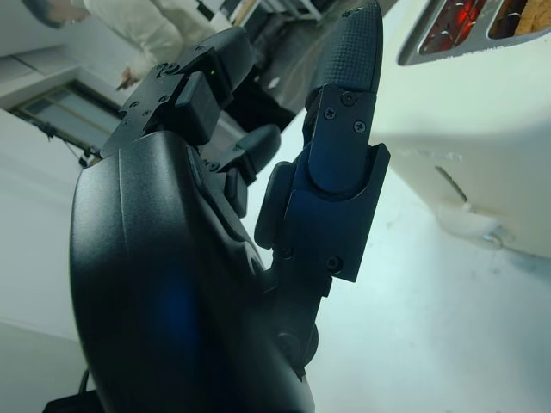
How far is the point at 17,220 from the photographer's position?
973 millimetres

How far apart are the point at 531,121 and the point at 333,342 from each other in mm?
188

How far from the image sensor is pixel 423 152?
0.086m

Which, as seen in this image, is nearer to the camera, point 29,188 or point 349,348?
point 349,348

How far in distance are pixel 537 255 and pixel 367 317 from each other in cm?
10.4

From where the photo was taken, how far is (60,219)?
1.085 meters

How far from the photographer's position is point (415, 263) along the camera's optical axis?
16.8cm

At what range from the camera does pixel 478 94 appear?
0.069 meters

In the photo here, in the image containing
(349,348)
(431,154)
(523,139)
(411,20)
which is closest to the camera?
(523,139)

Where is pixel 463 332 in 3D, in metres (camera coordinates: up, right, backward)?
(-0.070, 0.102, -0.132)

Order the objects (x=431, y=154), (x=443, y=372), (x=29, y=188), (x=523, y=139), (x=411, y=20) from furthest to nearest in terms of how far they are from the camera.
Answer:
(x=29, y=188)
(x=443, y=372)
(x=411, y=20)
(x=431, y=154)
(x=523, y=139)

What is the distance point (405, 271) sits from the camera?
17.1 cm

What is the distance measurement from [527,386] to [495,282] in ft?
0.152

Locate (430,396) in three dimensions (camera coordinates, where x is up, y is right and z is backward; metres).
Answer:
(-0.104, 0.085, -0.133)

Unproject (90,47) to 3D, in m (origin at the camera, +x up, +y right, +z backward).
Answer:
(1.114, -1.307, -1.852)

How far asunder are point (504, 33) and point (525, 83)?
0.028m

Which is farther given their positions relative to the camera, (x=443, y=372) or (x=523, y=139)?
(x=443, y=372)

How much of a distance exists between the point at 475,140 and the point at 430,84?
0.086ft

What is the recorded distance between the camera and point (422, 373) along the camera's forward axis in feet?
0.460

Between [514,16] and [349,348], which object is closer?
[514,16]

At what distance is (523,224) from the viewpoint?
94 mm

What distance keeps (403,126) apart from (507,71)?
0.028m

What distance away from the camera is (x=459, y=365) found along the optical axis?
12.8 centimetres
